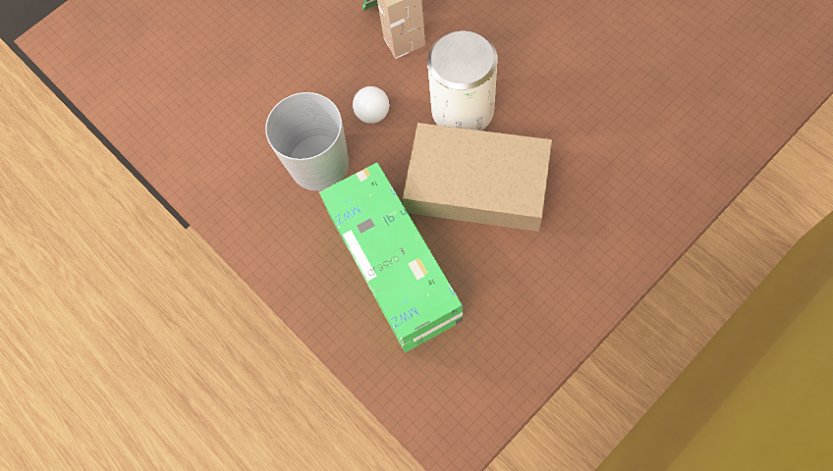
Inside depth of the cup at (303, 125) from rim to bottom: 3.3 inches
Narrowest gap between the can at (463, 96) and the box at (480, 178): 0.4 inches
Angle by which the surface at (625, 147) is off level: 0 deg
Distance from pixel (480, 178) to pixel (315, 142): 8.1 inches
